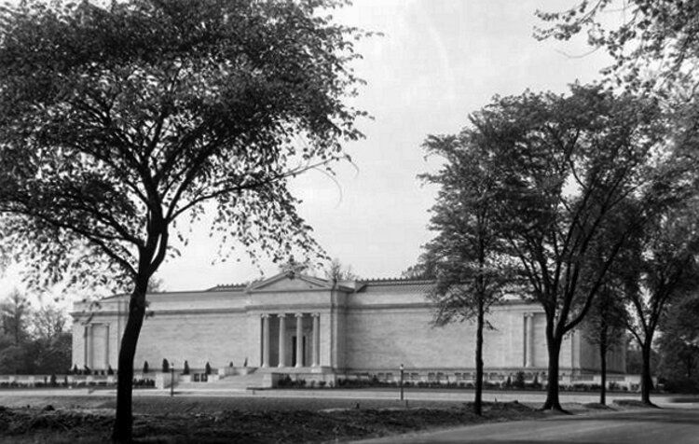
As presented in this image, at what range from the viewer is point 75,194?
22828 mm

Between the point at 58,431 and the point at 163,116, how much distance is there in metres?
8.64

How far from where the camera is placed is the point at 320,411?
3128cm

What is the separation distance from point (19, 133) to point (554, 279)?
30244mm

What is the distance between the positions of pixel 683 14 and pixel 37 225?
16.0 m

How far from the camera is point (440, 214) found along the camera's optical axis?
3856 centimetres

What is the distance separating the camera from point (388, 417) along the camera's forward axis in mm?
30891

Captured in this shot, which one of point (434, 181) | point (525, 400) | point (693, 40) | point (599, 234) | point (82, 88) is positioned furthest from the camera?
point (525, 400)

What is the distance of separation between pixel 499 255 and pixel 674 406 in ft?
75.2

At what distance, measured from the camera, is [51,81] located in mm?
21312

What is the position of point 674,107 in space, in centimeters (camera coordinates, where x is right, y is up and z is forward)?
(869, 306, 2539)

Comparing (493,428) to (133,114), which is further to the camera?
(493,428)

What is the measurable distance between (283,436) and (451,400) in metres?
35.2

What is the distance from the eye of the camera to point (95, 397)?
2707 inches

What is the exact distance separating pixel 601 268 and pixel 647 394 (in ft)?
45.5

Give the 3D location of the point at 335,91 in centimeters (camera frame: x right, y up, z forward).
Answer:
(-36, 324, 2361)

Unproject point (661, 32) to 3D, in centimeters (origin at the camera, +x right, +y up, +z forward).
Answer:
(530, 323, 1614)

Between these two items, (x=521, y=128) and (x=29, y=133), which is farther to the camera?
(x=521, y=128)

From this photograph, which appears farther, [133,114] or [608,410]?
[608,410]

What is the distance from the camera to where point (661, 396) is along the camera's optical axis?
6819 centimetres

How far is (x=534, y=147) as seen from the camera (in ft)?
138

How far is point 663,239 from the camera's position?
54.1 m

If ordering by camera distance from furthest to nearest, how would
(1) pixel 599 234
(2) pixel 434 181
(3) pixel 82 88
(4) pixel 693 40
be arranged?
1. (1) pixel 599 234
2. (2) pixel 434 181
3. (3) pixel 82 88
4. (4) pixel 693 40
